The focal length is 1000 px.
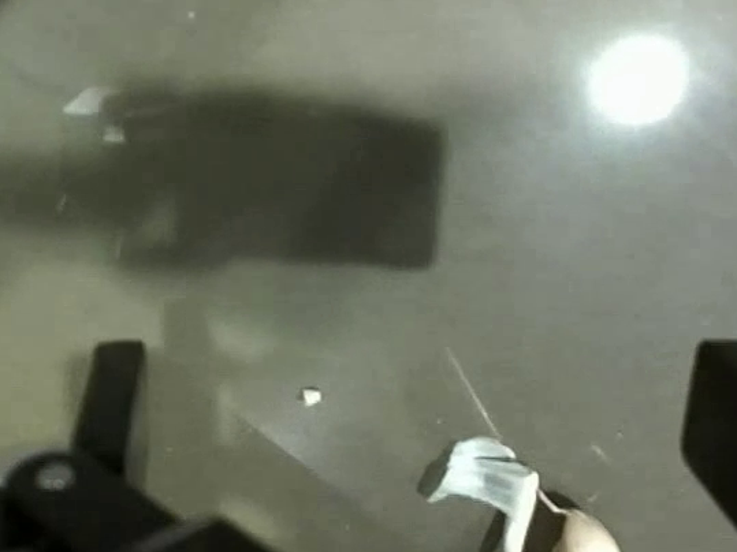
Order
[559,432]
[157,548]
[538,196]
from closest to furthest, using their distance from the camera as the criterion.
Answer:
[157,548]
[538,196]
[559,432]

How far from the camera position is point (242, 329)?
0.227m

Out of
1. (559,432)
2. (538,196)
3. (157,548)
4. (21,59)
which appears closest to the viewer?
(157,548)

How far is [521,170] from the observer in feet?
0.737

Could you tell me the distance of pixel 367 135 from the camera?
8.51 inches

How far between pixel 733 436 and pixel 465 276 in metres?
0.087

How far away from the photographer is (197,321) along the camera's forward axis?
224 millimetres

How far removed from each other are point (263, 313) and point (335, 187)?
3.3 centimetres

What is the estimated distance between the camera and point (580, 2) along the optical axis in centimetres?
21.4

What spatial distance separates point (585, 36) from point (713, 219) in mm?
53

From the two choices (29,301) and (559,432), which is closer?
(29,301)

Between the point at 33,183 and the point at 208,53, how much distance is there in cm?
4.6

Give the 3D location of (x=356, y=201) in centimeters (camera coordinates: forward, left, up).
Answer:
(22.1, 0.3, 1.6)

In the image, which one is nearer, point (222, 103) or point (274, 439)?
point (222, 103)

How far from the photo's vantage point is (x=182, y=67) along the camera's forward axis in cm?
20.4

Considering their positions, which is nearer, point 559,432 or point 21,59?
point 21,59

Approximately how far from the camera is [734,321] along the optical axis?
24.6 centimetres

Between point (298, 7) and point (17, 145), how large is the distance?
0.214 feet

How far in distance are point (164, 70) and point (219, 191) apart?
1.12 inches

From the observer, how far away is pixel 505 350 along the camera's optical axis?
0.239 metres

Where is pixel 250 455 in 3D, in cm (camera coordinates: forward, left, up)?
(23.8, 2.8, -4.3)

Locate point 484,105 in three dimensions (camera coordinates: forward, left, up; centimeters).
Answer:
(21.8, -2.4, 3.6)

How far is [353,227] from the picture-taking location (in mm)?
223
